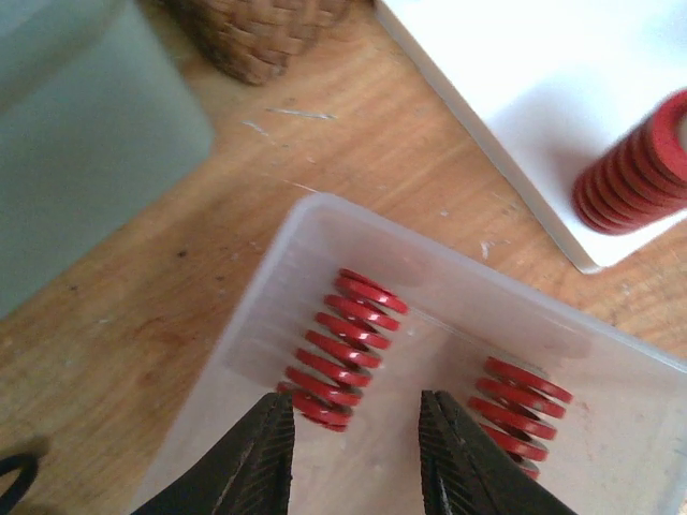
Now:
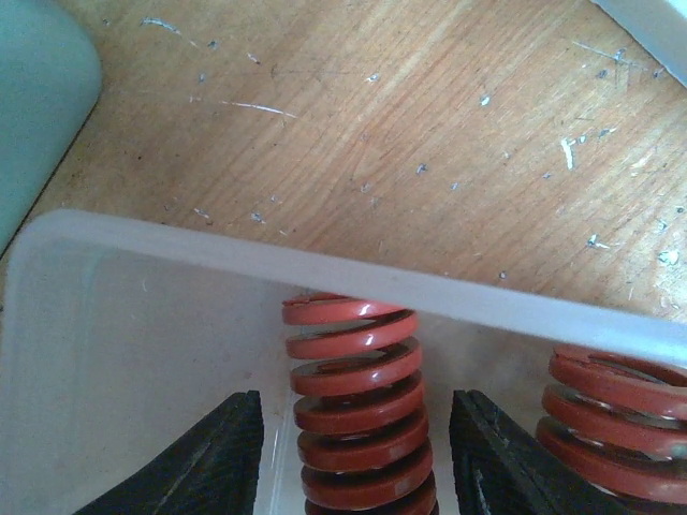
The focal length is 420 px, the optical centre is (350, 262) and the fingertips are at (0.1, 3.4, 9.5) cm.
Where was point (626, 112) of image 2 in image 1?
[515, 234]
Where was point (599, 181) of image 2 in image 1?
[499, 268]
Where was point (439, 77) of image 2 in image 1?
[421, 195]
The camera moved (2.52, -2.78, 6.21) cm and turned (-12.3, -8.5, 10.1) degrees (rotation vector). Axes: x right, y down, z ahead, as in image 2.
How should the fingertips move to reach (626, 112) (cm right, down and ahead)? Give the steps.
Same point in image 1: (515, 234)
Lens distortion: small
Corrected for the turn = (515, 234) rotated by (12.3, 8.5, -10.1) degrees = (585, 96)
Shift in x = 585 - 626 = -41 px
Pixels from centre = 585 - 350 = 235 px
Depth = (focal length · move right - pixels from centre · move ahead) / shift = (420 · 2.52 - 235 · 6.21) / (-41) = (1058.4 - 1459.35) / (-41) = -400.95 / (-41) = 9.8 cm
Right of the camera = (x - centre x) · depth / focal length = (626 - 350) · 9.8 / 420 = 6.4 cm
Down from the camera = (y - centre y) · depth / focal length = (112 - 262) · 9.8 / 420 = -3.5 cm
Offset = (right, down, depth) - fingertips = (6.4, -3.5, 9.8) - (0.1, 3.4, 9.5) = (6.3, -6.9, 0.3) cm
Between the fingers? no
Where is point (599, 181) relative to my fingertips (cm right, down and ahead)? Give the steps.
Same point in image 1: (499, 268)
Lens distortion: small
Corrected for the turn = (499, 268) rotated by (12.3, 8.5, -10.1) degrees = (569, 139)
Shift in y = 139 - 181 = -42 px
Pixels from centre = 139 - 262 = -123 px
Depth = (focal length · move down - pixels from centre · move ahead) / shift = (420 · (-2.78) - (-123) · 6.21) / (-42) = (-1167.6 - (-763.83)) / (-42) = -403.77 / (-42) = 9.6 cm
Right of the camera = (x - centre x) · depth / focal length = (599 - 350) · 9.6 / 420 = 5.7 cm
Down from the camera = (y - centre y) · depth / focal length = (181 - 262) · 9.6 / 420 = -1.9 cm
Offset = (right, down, depth) - fingertips = (5.7, -1.9, 9.6) - (0.1, 3.4, 9.5) = (5.6, -5.3, 0.1) cm
Between the fingers? no
